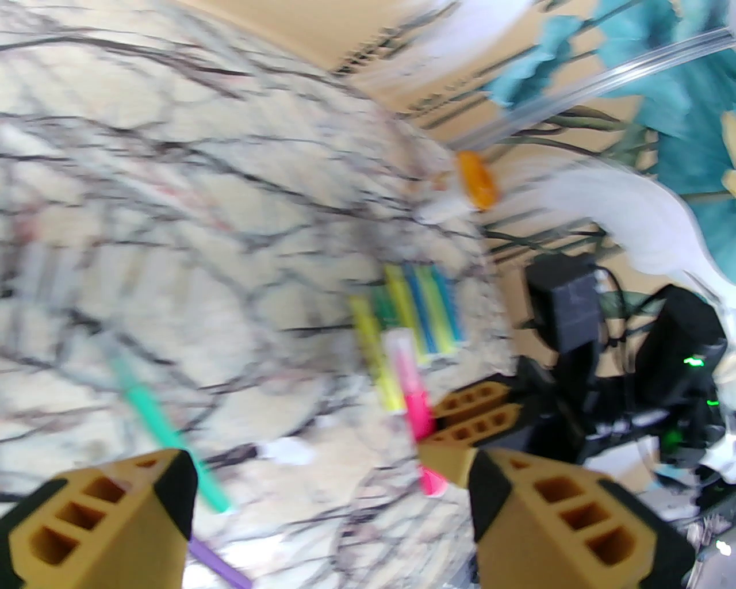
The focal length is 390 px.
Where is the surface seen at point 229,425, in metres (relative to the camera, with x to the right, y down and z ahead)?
(-0.068, 0.093, 0.232)

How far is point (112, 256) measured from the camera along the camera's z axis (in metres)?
0.206

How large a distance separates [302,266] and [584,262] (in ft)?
0.742

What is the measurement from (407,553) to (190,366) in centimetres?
29.2

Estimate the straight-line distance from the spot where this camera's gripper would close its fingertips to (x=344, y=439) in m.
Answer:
0.228

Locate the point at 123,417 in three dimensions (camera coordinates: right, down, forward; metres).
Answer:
(-0.119, 0.076, 0.182)

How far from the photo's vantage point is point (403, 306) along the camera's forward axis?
16.30 inches

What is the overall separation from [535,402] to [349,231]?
0.262 metres

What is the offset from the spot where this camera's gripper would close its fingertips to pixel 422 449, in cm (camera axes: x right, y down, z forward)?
(5.7, 5.3, 11.5)

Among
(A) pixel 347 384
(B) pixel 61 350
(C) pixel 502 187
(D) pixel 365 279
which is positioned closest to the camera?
(B) pixel 61 350

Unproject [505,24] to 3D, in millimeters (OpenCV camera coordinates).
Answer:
(274, -413, 455)

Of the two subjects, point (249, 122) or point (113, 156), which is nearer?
point (113, 156)

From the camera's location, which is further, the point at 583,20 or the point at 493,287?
the point at 493,287

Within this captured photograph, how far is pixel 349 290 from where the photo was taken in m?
0.370

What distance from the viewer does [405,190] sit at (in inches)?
21.15

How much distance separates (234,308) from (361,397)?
0.145 meters

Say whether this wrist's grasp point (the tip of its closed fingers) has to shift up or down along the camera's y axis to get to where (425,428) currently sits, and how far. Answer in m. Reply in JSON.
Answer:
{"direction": "down", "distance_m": 0.039}

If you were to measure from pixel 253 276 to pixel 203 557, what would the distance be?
20.5 cm

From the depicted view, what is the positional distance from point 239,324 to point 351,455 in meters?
0.149

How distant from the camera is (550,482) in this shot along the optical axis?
0.069 metres

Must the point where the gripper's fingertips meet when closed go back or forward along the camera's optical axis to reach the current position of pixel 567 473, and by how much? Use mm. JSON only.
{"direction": "back", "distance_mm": 26}

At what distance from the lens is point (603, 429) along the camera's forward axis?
0.182 metres

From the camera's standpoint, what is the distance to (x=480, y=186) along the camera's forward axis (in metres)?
0.467

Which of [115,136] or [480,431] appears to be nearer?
[480,431]

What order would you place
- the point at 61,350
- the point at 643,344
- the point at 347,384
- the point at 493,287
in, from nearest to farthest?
the point at 61,350, the point at 643,344, the point at 347,384, the point at 493,287

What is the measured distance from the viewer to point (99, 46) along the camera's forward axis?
223 mm

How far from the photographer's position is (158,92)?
0.863 feet
